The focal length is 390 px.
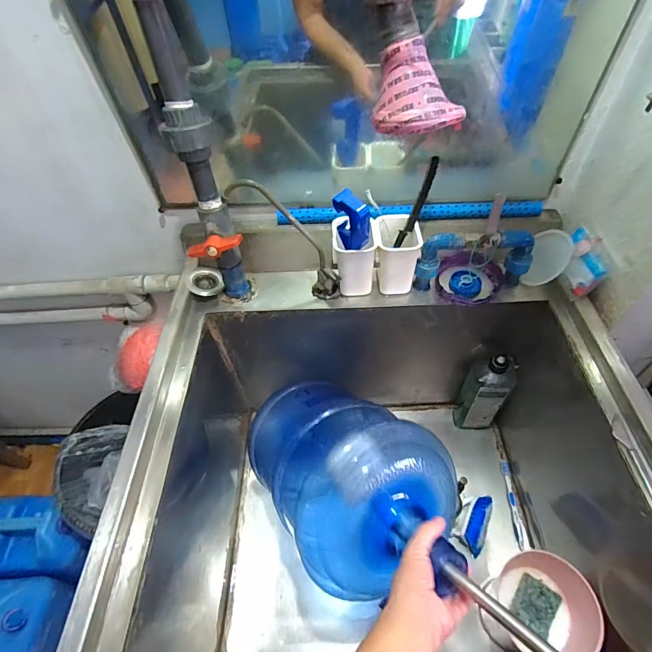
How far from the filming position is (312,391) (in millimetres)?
746

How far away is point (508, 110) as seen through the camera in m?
1.339

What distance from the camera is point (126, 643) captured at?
16.25 inches

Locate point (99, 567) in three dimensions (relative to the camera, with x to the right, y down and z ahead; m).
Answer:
(-0.244, 0.262, 0.429)

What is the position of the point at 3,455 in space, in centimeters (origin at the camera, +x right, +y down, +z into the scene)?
(-106.2, 43.2, 134.1)

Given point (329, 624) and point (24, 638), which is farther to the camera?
point (24, 638)

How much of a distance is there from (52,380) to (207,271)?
801 mm

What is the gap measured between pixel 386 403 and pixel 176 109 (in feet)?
2.411

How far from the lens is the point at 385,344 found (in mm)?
1144

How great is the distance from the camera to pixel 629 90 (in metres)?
0.551

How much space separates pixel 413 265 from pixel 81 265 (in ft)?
2.213

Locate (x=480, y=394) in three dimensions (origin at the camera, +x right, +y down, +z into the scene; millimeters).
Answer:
(332, 147, 807)

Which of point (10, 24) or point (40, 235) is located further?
point (40, 235)

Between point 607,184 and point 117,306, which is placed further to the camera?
point 117,306

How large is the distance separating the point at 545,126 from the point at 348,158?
1.340 feet

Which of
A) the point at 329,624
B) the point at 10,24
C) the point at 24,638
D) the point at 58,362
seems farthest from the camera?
the point at 58,362

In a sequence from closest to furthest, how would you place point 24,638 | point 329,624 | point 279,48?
point 329,624 < point 24,638 < point 279,48

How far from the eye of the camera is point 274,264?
0.760m

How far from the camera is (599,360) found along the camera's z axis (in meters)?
0.574

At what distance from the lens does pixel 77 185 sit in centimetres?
71.1

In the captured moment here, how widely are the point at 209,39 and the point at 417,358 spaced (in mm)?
2118

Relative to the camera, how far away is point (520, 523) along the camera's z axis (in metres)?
0.782

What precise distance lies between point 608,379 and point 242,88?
1.150 meters
